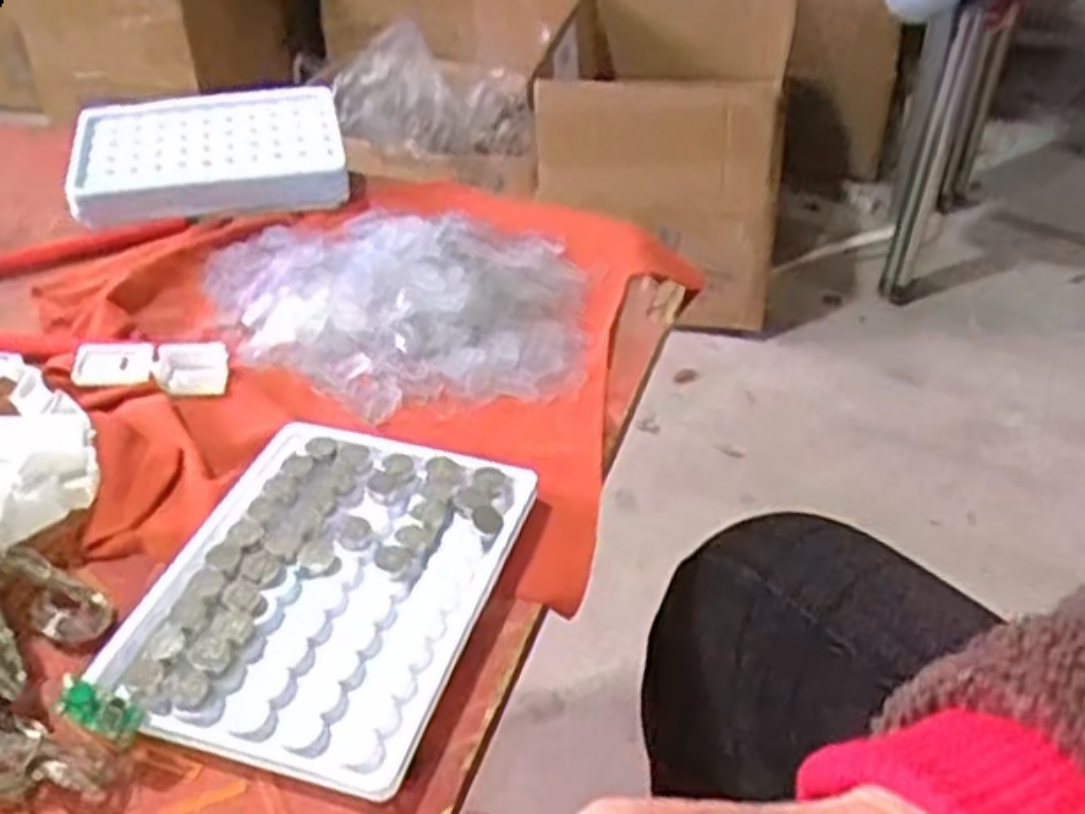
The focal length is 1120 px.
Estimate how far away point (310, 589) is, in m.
0.34
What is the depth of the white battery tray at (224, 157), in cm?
57.2
